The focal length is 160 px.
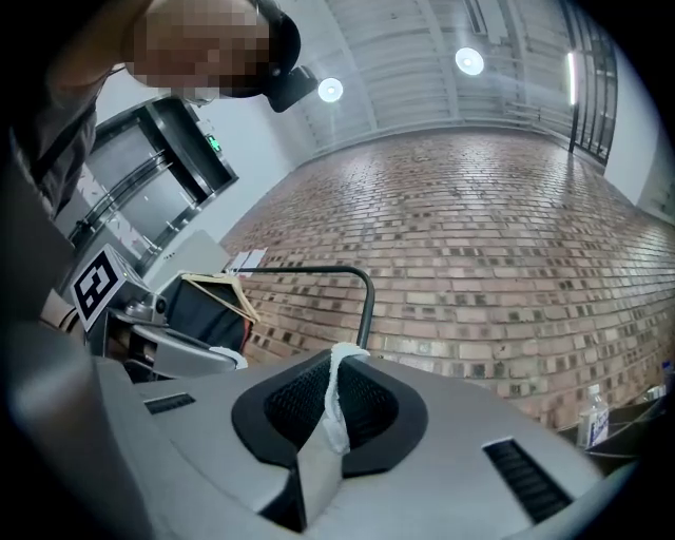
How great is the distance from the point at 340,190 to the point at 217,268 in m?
1.432

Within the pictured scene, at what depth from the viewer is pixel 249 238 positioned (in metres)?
1.585

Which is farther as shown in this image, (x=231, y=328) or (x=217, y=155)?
(x=217, y=155)

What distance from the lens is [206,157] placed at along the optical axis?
1760 mm

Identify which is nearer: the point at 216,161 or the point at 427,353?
the point at 427,353

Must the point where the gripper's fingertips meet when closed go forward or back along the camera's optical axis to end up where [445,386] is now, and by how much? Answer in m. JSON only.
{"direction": "back", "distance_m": 0.048}

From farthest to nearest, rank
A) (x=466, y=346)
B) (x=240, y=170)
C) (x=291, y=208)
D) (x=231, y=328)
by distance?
1. (x=240, y=170)
2. (x=291, y=208)
3. (x=231, y=328)
4. (x=466, y=346)

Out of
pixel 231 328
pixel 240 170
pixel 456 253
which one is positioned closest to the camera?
pixel 456 253

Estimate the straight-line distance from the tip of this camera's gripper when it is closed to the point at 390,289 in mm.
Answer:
577

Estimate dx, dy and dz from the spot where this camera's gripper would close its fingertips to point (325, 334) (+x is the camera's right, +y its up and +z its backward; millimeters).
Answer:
(-46, -219, -508)

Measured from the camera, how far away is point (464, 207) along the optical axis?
0.760 m

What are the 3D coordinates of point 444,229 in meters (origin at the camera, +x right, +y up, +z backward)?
(0.550, 0.201, -0.720)

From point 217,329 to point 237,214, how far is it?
2.408m

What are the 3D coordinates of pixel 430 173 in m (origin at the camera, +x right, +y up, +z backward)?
(0.796, 0.817, -1.134)

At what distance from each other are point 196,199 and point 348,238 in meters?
2.501

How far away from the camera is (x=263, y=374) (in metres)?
0.067

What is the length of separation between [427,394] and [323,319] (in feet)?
2.105

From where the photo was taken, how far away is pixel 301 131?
10.577ft

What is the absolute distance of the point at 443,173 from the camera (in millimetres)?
1071

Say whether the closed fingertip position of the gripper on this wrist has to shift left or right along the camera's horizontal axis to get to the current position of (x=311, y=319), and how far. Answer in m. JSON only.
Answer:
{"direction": "left", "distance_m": 0.113}

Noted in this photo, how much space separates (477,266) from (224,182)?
3230 millimetres

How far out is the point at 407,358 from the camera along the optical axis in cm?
45.4

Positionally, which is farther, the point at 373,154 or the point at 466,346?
the point at 373,154

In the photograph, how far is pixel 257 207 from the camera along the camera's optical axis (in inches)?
92.97

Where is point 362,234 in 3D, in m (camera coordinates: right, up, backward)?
(0.142, 0.199, -0.922)

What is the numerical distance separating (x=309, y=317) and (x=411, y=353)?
0.444 m

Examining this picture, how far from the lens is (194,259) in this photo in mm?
1127
